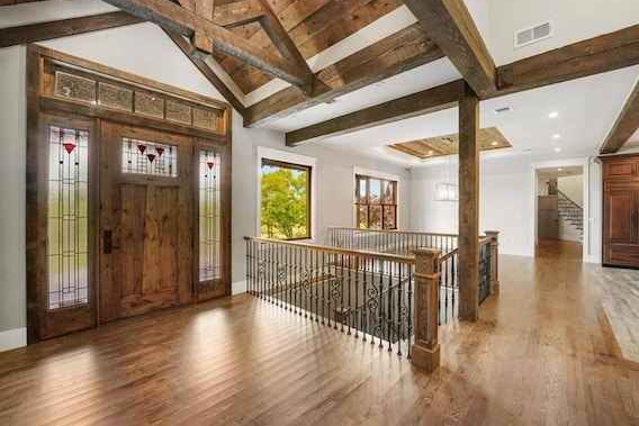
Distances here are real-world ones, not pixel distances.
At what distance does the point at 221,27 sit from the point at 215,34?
122 millimetres

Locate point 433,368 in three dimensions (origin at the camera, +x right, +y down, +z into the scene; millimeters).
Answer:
(975, 1320, 2484)

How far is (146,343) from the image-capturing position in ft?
9.97

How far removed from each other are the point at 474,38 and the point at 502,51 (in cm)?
89

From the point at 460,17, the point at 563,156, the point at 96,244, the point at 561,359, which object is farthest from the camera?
the point at 563,156

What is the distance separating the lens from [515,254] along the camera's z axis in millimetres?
8067

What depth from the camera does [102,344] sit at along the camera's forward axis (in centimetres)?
302

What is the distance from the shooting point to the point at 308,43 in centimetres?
345

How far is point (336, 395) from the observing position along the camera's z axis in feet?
7.17

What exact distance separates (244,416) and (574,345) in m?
3.17

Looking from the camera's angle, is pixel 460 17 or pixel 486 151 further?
pixel 486 151

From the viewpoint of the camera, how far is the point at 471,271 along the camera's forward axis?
3.52 meters

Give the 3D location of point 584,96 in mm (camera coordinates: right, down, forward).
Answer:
(3464, -1532, 3691)

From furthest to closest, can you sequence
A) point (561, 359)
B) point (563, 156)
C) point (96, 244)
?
point (563, 156) → point (96, 244) → point (561, 359)

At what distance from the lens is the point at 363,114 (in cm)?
446

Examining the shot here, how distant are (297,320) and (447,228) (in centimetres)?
723

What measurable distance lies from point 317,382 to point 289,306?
6.14ft

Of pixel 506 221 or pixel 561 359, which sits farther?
pixel 506 221

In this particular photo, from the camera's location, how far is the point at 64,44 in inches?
123

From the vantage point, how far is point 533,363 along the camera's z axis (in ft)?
8.46

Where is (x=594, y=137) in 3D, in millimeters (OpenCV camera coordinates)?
(5574, -1531, 5737)

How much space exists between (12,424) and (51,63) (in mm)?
3335

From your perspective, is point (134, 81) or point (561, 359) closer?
point (561, 359)
